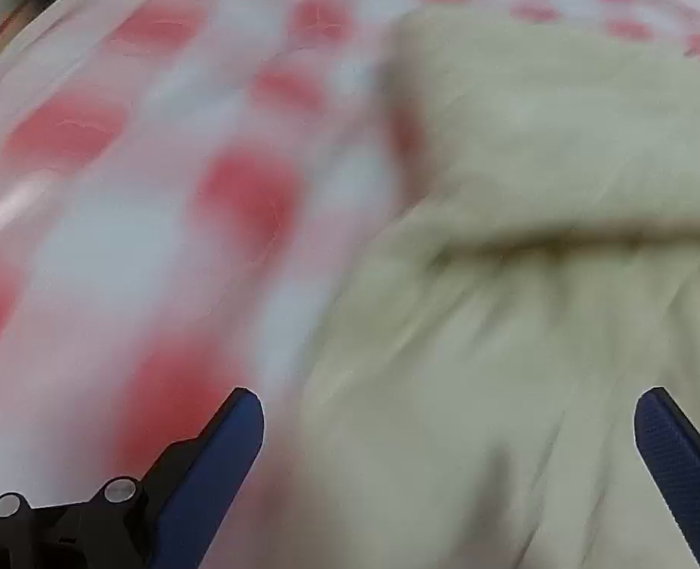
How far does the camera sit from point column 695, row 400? ~144 millimetres
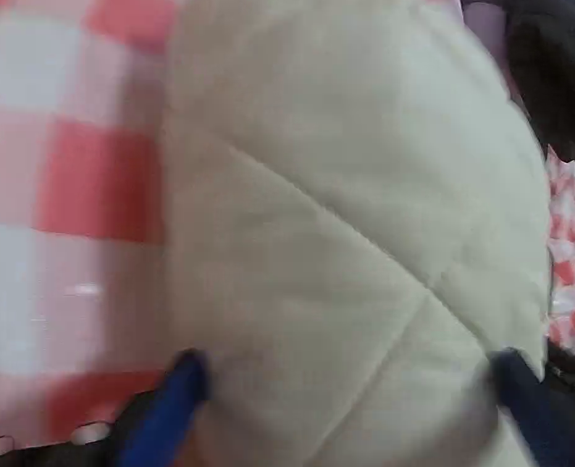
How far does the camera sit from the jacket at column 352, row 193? ~113 millimetres
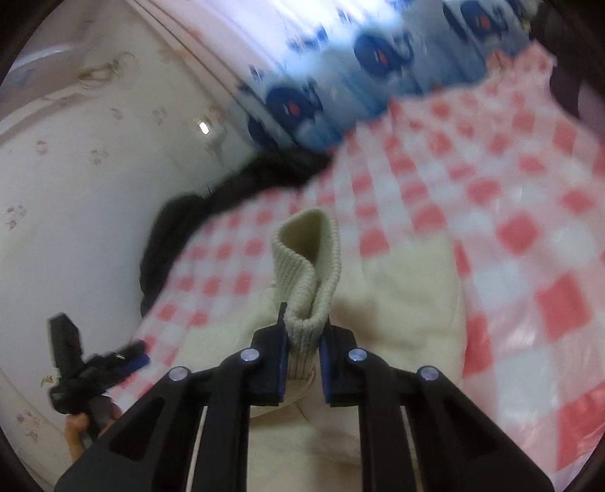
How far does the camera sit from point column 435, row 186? ~378 millimetres
